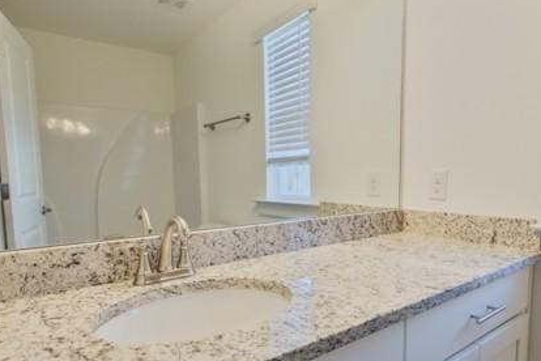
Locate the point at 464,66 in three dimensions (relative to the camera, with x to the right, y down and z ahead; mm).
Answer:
(662, -384, 1258)

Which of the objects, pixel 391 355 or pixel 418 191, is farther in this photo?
pixel 418 191

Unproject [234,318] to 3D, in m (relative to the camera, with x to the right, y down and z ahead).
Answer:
(-0.08, 0.33, 0.88)

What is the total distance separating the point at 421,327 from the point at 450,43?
102cm

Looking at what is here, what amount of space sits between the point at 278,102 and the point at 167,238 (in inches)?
25.4

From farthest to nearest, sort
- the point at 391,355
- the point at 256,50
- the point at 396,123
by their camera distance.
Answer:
the point at 396,123 → the point at 256,50 → the point at 391,355

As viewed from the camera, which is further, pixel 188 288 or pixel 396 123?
pixel 396 123

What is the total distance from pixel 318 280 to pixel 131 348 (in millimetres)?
448

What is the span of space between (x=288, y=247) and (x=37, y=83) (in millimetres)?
776

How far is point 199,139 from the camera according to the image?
1089 mm

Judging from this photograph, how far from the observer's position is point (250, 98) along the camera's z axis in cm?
123

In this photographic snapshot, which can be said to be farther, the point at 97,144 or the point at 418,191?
the point at 418,191

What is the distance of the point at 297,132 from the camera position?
1376 mm

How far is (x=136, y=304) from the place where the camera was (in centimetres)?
79

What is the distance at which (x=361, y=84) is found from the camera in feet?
4.85

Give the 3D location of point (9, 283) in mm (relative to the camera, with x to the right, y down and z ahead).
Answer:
(-528, 213, 786)

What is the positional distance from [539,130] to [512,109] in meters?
0.10

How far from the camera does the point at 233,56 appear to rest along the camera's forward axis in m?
1.18

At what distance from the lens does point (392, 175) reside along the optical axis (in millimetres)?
1478

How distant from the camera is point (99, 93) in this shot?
0.94m

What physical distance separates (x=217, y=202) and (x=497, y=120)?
922mm

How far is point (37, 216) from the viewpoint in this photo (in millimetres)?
874

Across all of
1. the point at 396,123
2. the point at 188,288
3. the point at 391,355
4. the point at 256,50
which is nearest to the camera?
the point at 391,355
